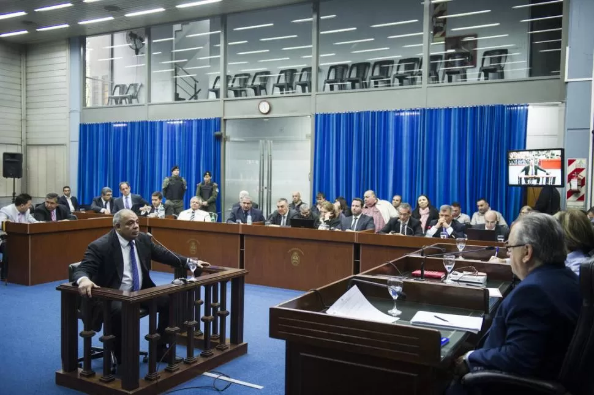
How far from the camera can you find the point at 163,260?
3973mm

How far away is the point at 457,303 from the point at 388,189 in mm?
6292

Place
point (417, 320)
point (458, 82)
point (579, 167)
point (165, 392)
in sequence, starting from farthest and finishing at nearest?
point (458, 82)
point (579, 167)
point (165, 392)
point (417, 320)

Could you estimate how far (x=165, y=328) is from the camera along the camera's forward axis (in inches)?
144

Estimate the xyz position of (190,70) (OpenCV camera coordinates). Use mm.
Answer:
(-2428, -2901, 11484)

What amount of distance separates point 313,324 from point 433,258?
1.90 m

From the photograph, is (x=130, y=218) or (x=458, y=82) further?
(x=458, y=82)

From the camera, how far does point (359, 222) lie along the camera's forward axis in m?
6.62

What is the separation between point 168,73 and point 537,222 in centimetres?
1083

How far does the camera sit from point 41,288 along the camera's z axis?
6.39m

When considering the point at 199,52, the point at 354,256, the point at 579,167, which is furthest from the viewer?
the point at 199,52

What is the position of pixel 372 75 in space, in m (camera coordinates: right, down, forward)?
(1.43, -2.34, 9.66)

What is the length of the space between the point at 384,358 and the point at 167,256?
2.37 metres

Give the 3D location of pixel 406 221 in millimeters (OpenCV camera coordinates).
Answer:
(1385, 299, 6402)

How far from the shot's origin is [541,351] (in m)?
1.82

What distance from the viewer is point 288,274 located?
21.2ft

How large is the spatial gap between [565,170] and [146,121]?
8573 millimetres

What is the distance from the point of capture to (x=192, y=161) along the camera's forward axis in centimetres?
1097

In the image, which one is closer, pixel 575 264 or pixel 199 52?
pixel 575 264

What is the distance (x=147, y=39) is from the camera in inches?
460

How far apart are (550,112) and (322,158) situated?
14.0ft

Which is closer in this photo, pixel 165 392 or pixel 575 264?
pixel 575 264

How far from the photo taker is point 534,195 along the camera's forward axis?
7988 millimetres
